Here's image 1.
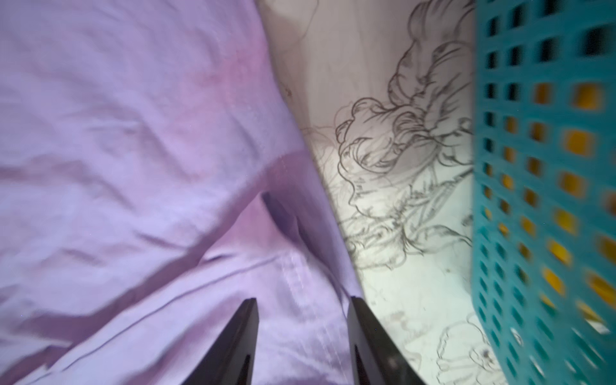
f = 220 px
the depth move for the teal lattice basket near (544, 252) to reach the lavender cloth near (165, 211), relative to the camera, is farther
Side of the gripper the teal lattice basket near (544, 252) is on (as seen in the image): right
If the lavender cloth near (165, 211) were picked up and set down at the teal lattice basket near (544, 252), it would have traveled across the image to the right.
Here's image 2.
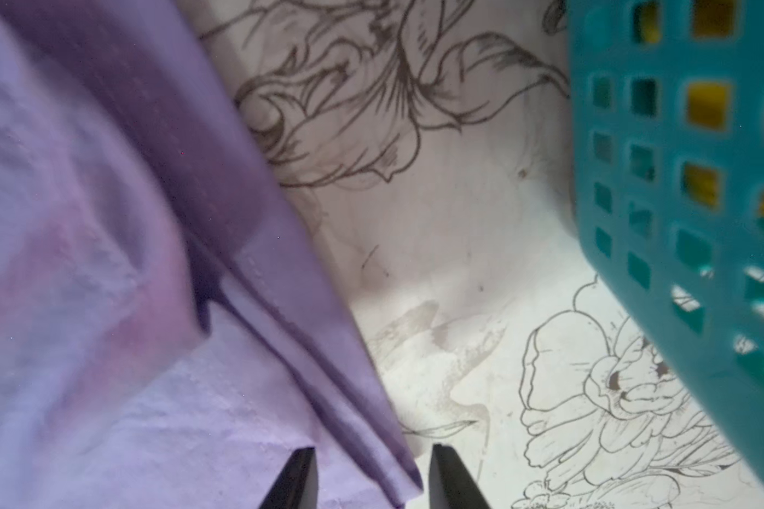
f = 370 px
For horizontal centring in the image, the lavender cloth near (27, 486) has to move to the right.
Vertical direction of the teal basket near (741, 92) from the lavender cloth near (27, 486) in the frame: up
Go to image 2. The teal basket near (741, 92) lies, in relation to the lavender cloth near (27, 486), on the right side of it in the image.
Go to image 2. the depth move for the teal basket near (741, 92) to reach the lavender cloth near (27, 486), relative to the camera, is farther
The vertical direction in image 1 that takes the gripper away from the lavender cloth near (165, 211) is down.
